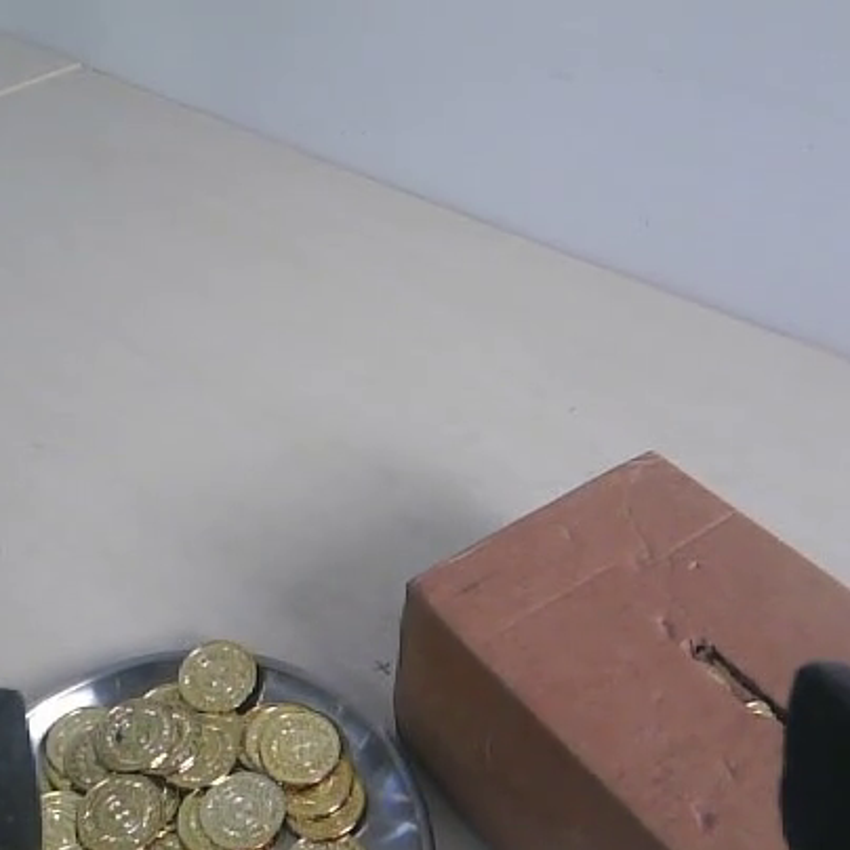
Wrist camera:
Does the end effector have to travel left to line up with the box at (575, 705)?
no

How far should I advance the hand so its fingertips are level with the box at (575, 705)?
8 inches or so.

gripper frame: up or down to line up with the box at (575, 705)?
Go down.

